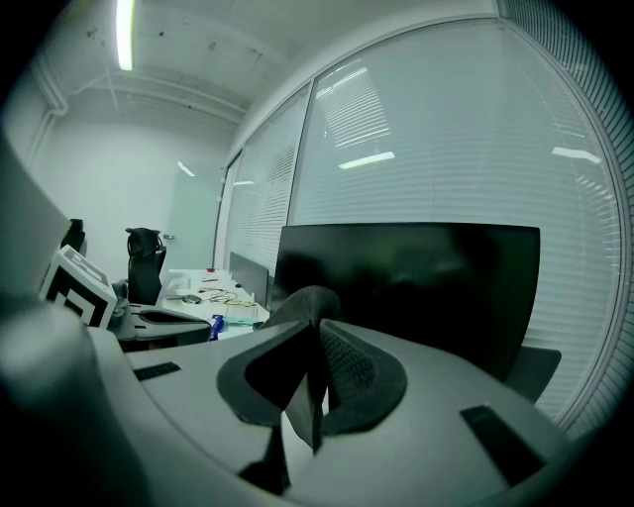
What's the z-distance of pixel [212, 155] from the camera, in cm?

Looks like 210.8 cm.

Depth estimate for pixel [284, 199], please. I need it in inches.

Approximately 31.4 in.

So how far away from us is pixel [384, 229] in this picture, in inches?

Around 9.6 in.

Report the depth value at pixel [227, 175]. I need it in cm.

Somewhere near 225.1 cm.

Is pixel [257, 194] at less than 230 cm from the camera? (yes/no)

Yes.

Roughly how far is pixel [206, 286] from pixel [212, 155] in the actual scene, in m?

roughly 2.563 m

